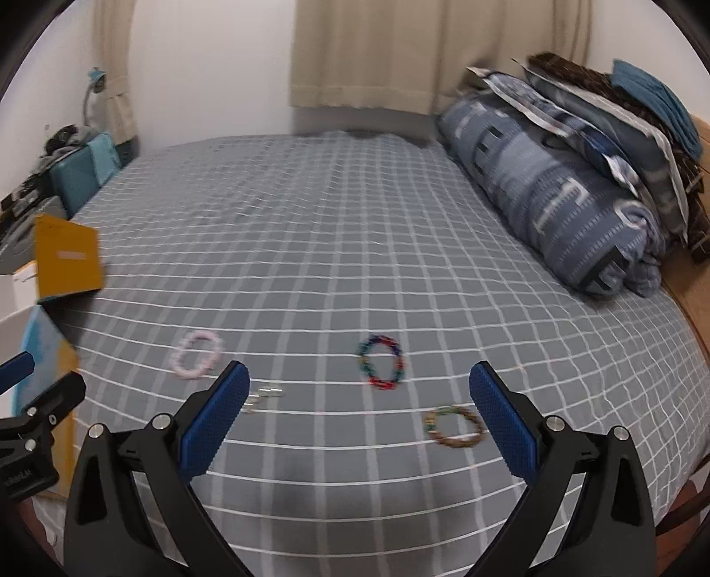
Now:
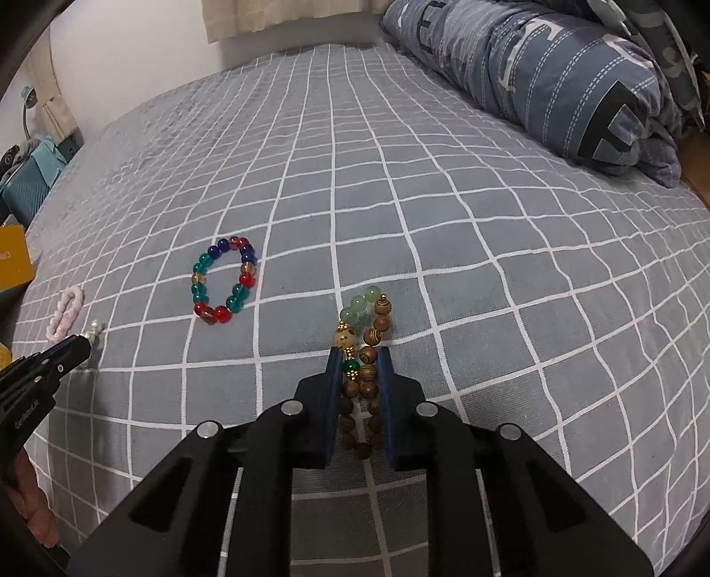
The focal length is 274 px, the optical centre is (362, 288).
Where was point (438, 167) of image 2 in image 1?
[492, 303]
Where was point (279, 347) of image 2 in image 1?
[427, 404]
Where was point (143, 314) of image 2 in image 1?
[314, 376]
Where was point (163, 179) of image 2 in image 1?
[274, 251]
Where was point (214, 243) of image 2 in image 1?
[369, 336]
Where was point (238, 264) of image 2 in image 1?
[391, 355]
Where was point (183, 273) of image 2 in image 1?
[346, 352]
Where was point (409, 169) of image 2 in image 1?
[477, 301]
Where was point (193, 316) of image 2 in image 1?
[365, 383]
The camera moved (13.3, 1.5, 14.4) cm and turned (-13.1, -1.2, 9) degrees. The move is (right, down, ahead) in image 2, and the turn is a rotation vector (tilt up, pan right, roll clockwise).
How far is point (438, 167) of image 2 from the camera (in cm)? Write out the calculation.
In image 1: (492, 303)
Lens distortion: too large to triangulate
Estimated depth: about 23.5 cm
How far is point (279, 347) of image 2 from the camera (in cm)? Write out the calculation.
In image 1: (427, 404)
Lens distortion: too large to triangulate
Estimated depth: about 14.1 cm
